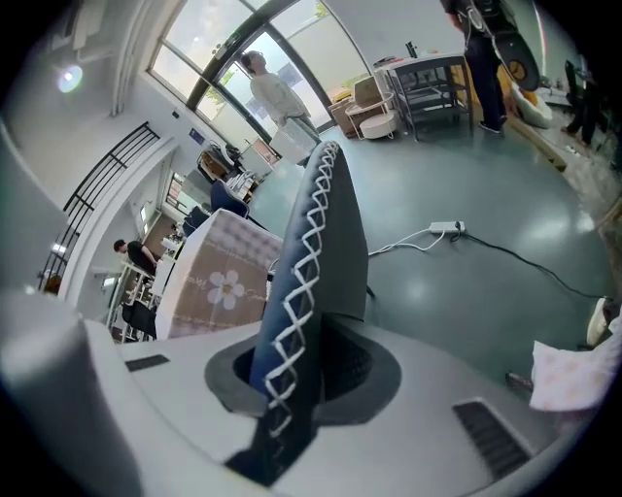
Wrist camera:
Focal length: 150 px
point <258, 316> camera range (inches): 27.4
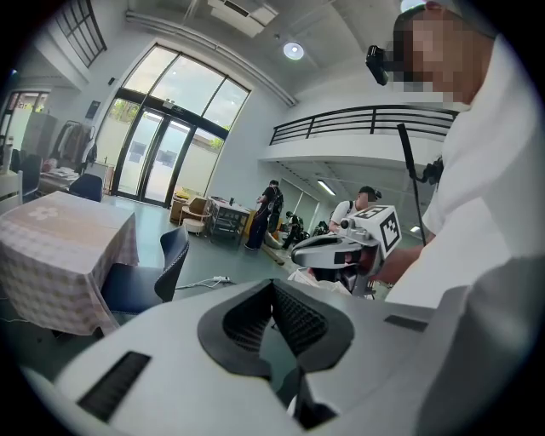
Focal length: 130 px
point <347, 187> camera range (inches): 163.1
